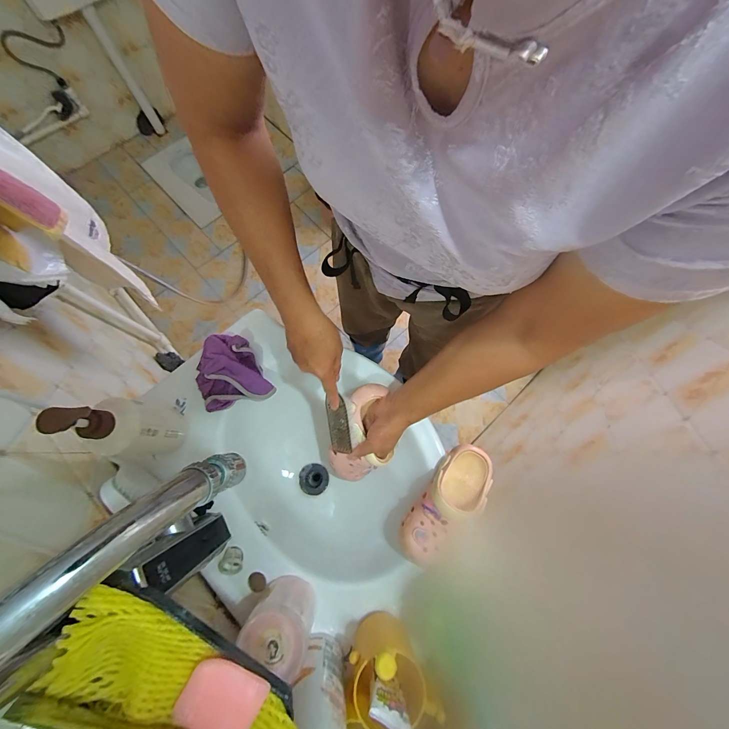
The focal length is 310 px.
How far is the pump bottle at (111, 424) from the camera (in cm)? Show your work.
Endpoints: (35, 428), (186, 428)
True span ≈ 20.8 cm
Span in the image = 186 − 35 = 151 px
Distance = focal length × true span ÷ span in the image = 310 × 20.8 ÷ 151 = 42.7 cm
